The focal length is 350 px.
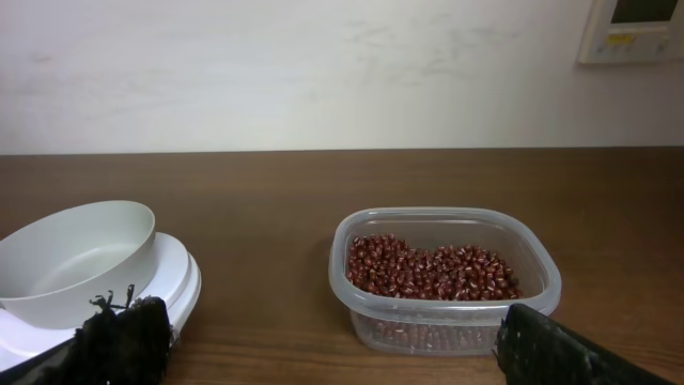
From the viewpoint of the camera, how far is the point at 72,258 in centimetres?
31.3

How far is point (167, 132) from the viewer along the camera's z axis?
24.79 inches

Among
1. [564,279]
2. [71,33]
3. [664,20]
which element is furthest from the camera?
[71,33]

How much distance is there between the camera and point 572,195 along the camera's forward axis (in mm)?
469

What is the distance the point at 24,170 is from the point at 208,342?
0.57 m

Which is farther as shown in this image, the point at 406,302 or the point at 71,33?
the point at 71,33

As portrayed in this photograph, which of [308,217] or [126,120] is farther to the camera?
[126,120]

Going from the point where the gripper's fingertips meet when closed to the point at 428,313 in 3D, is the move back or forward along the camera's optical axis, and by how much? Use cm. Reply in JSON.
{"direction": "forward", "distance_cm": 12.3}

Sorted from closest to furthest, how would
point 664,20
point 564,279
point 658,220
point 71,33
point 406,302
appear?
point 406,302 < point 564,279 < point 658,220 < point 664,20 < point 71,33

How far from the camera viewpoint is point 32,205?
494 millimetres

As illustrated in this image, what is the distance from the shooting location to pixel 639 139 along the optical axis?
23.39 inches

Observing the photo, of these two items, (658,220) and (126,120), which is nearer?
(658,220)

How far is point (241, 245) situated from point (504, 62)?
47.9 centimetres

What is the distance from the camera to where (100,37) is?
55.3 cm

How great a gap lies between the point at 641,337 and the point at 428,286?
0.18m

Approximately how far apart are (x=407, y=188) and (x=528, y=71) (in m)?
0.28

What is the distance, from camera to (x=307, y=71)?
0.56 metres

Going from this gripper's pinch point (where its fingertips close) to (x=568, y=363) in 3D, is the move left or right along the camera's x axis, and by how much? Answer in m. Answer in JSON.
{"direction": "right", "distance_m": 0.046}

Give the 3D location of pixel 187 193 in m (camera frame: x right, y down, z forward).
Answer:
(-0.222, 0.002, 0.508)

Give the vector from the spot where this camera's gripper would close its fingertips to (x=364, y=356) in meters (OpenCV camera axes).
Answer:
(0.020, 0.094, 0.175)

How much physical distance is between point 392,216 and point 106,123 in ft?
1.93

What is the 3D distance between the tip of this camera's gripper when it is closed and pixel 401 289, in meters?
0.17

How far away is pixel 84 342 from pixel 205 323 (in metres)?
0.26

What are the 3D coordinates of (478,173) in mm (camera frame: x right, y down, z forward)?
(213, -28, 531)

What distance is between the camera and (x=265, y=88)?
0.58 meters

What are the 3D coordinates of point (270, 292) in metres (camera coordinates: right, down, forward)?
(-0.065, 0.096, 0.332)

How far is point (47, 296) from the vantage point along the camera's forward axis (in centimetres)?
22.0
